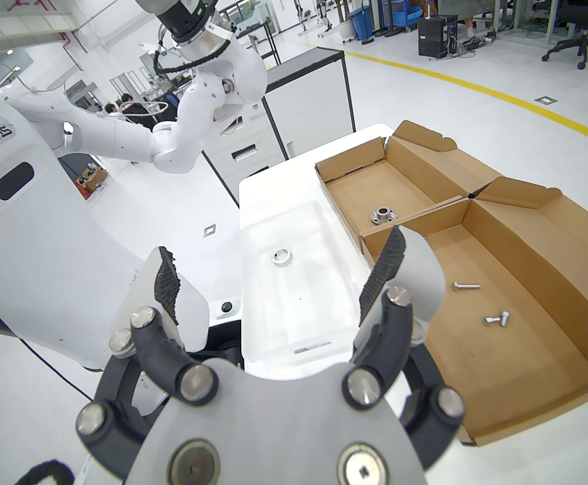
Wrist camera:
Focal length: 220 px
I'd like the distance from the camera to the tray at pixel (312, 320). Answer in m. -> 0.418
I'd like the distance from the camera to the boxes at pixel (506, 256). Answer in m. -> 0.341
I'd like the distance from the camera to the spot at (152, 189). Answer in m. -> 3.401
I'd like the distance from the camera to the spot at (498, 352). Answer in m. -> 0.283
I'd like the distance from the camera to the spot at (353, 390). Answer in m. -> 0.053
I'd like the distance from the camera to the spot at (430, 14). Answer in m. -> 2.879
